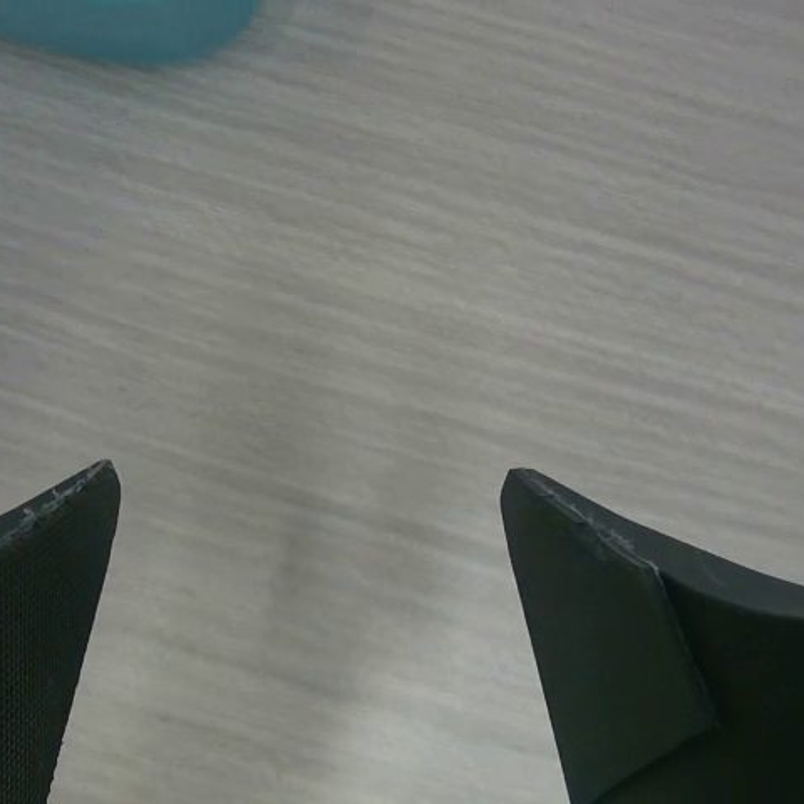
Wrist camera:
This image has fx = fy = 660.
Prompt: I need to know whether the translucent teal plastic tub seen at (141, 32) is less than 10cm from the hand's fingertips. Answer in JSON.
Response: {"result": false}

